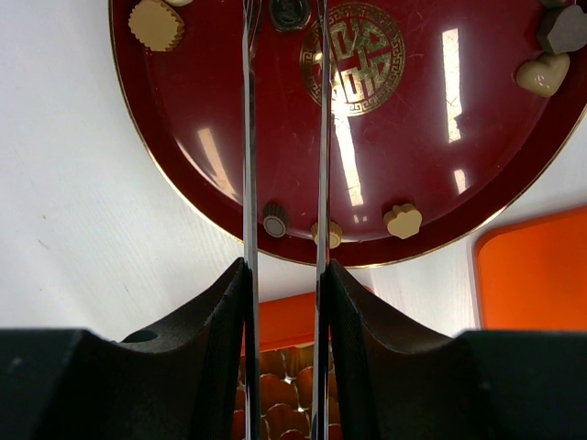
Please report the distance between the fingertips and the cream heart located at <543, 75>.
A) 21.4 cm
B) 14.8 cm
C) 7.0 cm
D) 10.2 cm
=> A)
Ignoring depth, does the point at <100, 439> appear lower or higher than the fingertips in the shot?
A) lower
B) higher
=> A)
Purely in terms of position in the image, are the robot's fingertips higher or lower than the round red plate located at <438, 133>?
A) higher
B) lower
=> B)
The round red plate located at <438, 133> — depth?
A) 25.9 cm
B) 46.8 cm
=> A)
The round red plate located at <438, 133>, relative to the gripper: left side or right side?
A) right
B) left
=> A)
